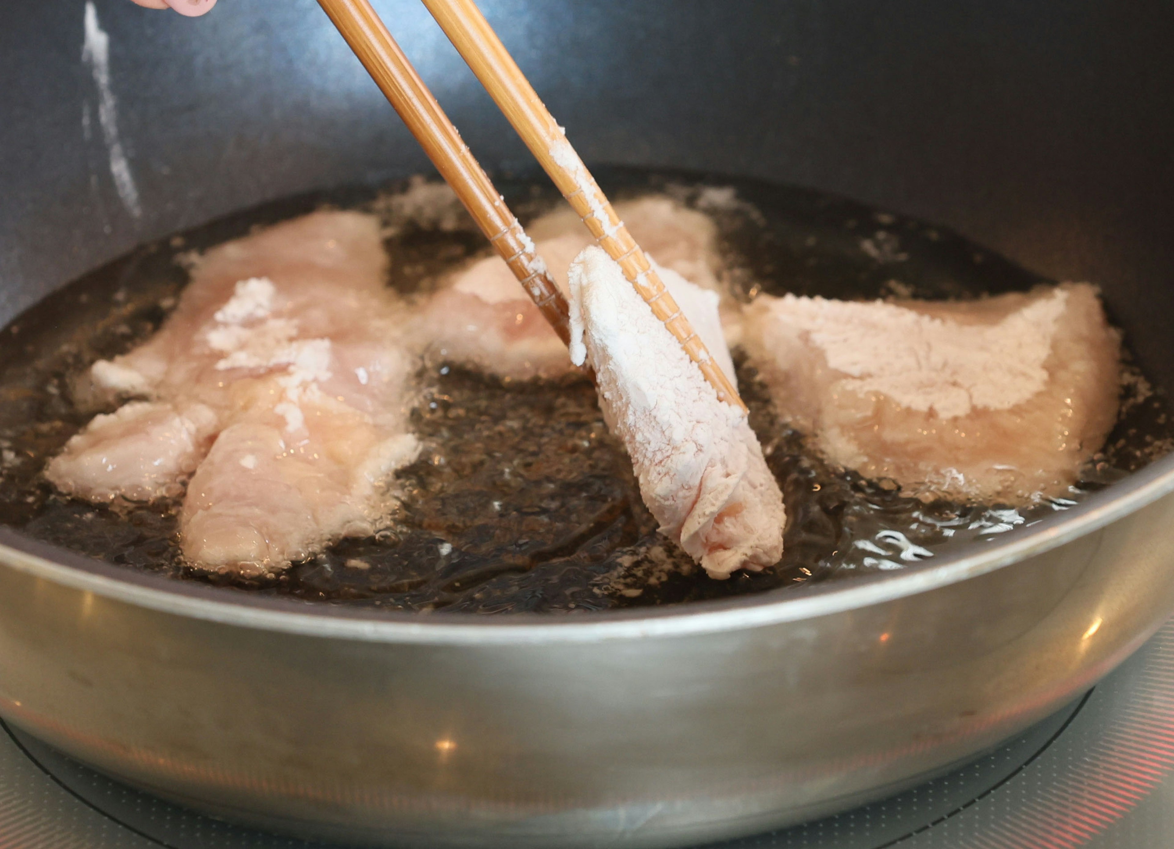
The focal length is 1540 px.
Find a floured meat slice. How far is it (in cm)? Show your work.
Pixel: (261, 399)
Edge pixels: (180, 526), (381, 241)
Size in the image = √((381 - 180)² + (526 - 241)²) = 349 px
True size ≈ 7.4 cm
Depth = focal length × true size / size in the image = 1540 × 7.4 / 349 = 32.7 cm
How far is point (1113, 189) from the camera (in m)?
0.359
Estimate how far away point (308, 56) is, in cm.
40.1
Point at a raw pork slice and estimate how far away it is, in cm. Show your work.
Pixel: (947, 387)
Edge pixels: (754, 362), (1116, 404)
Size in the image = √((1116 - 754)² + (404 - 362)²) = 364 px
True size ≈ 7.7 cm
Depth = focal length × true size / size in the image = 1540 × 7.7 / 364 = 32.6 cm
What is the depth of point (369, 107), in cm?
41.1
